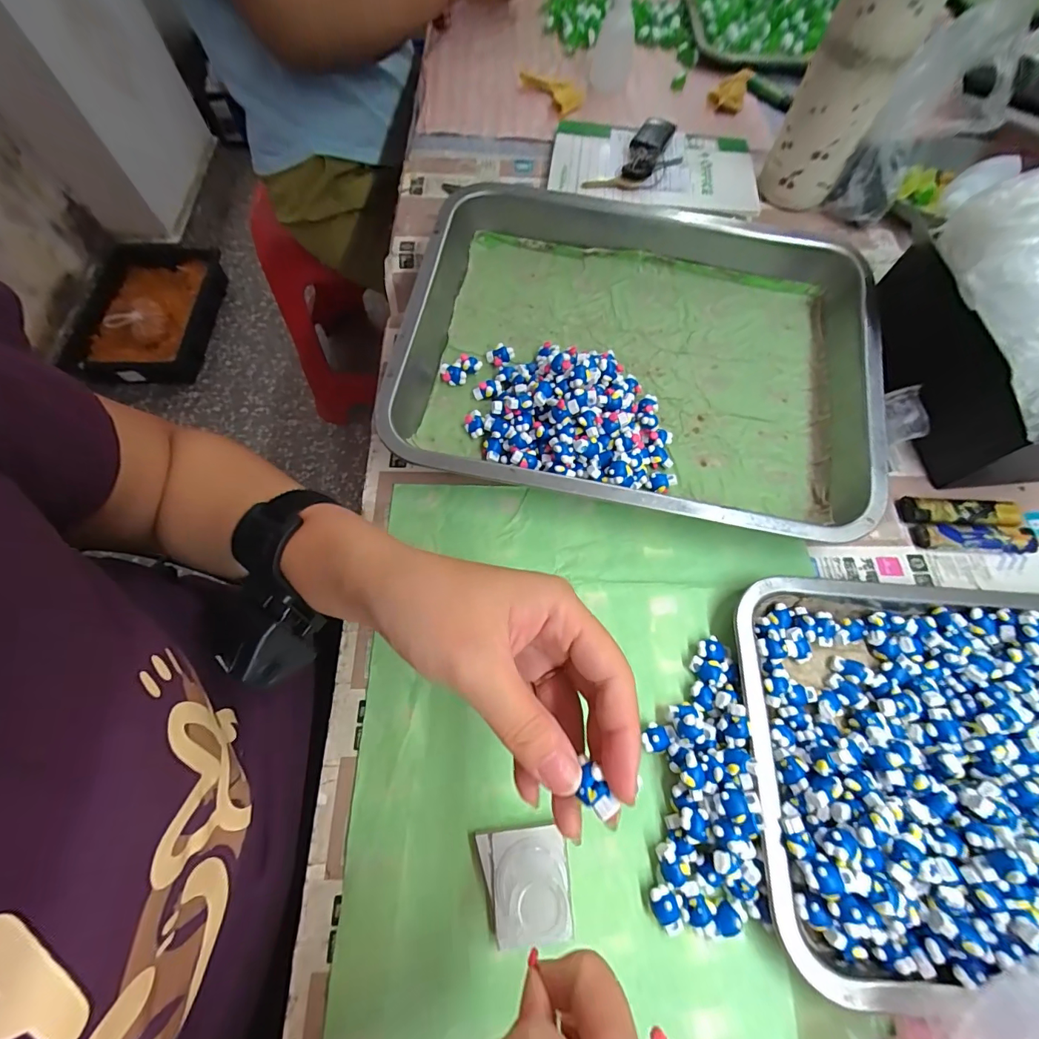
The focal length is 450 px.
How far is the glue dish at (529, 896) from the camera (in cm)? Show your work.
Opposite edges: (518, 828), (542, 949)
True span ≈ 6.5 cm
Span in pixels = √((542 − 518)² + (949 − 828)²) = 123 px
Depth = focal length × true span ÷ span in pixels = 450 × 6.5 ÷ 123 = 23.8 cm
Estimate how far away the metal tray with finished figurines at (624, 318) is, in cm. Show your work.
Opposite edges: (401, 324), (885, 416)
True span ≈ 39.3 cm
Span in pixels = √((885 − 401)² + (416 − 324)²) = 493 px
Depth = focal length × true span ÷ span in pixels = 450 × 39.3 ÷ 493 = 35.9 cm
